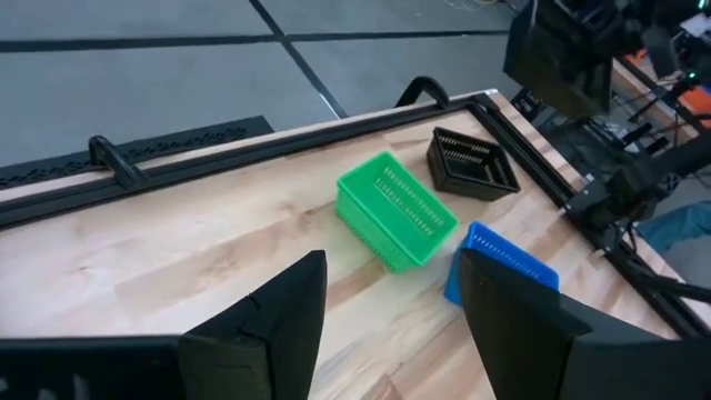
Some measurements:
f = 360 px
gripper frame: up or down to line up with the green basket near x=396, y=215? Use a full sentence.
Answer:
In the gripper's own frame, the vertical direction toward the green basket near x=396, y=215 is down.
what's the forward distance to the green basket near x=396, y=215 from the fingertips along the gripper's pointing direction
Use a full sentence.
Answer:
The forward offset of the green basket near x=396, y=215 from the gripper's fingertips along the gripper's pointing direction is 41.8 cm.
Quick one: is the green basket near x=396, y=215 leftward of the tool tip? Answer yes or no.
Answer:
No
